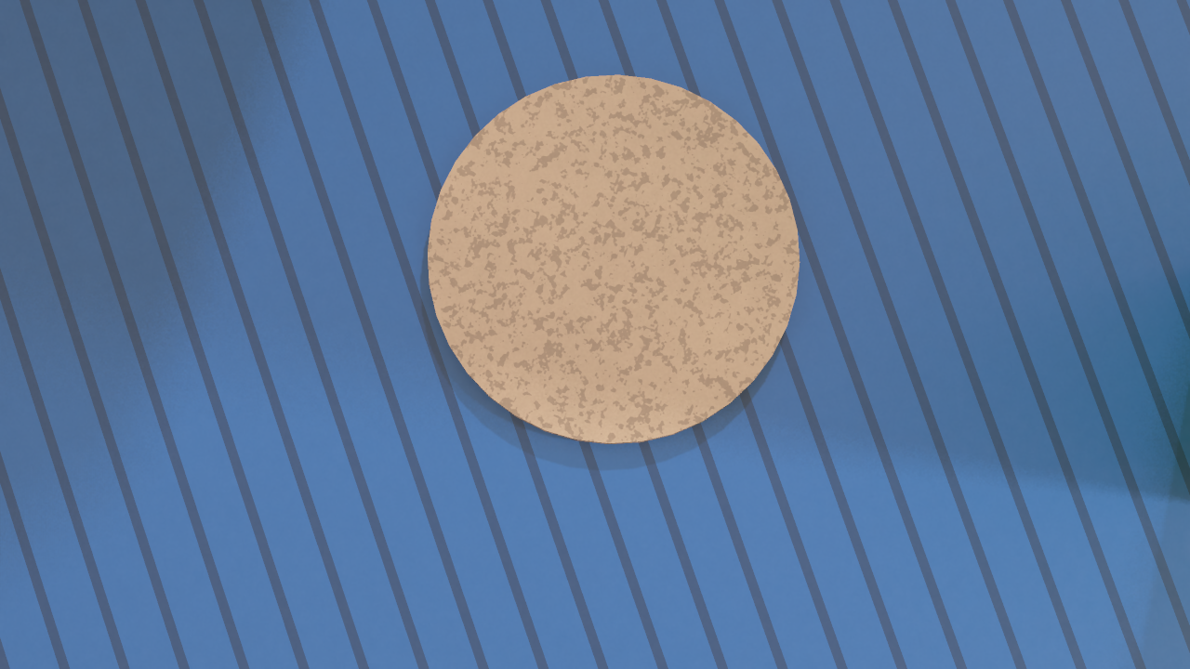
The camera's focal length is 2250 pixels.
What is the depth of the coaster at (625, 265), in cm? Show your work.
Physical size ≈ 8.7 cm
Opposite edges: (447, 176), (778, 342)
Apparent size = √((778 − 447)² + (342 − 176)²) = 370 px
Distance = focal length × physical size / apparent size = 2250 × 8.7 / 370 = 52.9 cm
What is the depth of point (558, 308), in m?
0.527
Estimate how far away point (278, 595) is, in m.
0.524
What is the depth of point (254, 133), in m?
0.536
